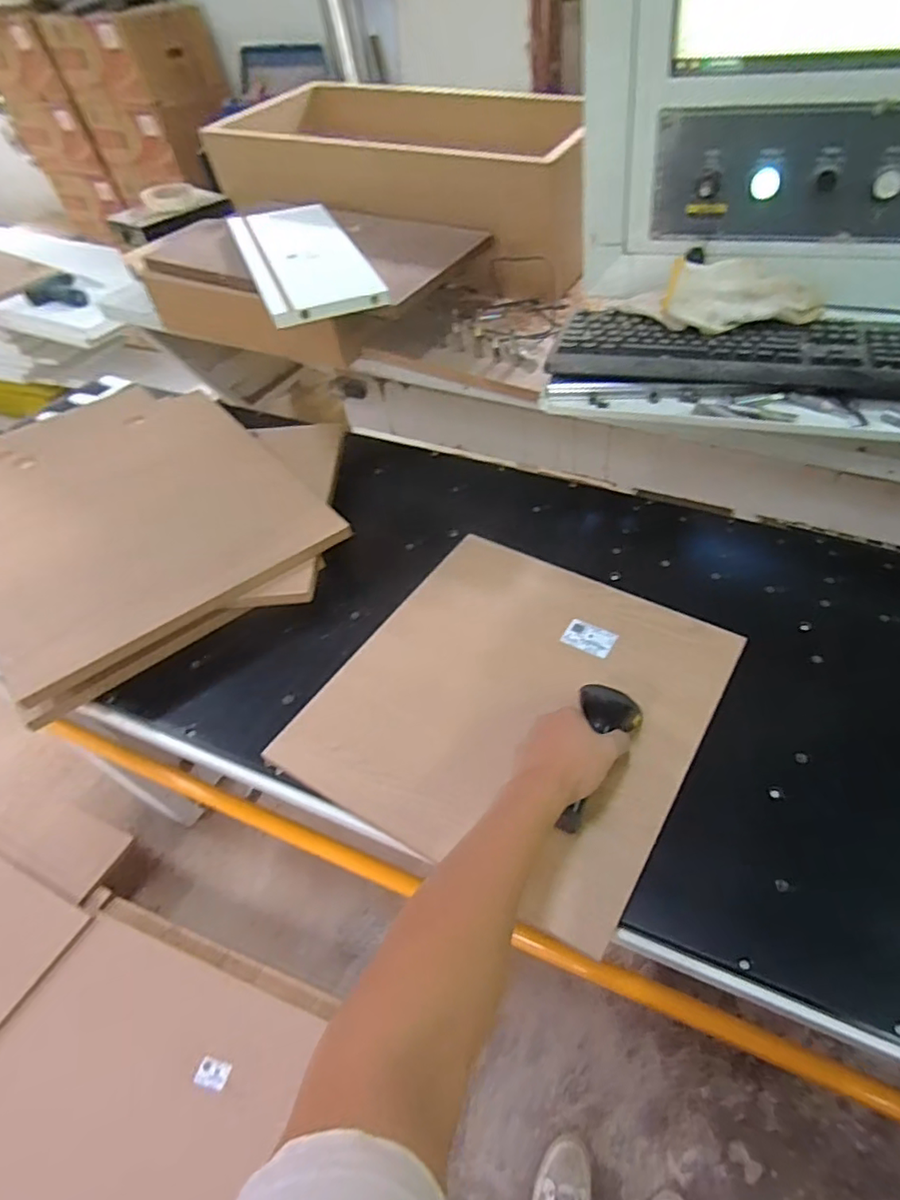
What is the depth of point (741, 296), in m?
0.70
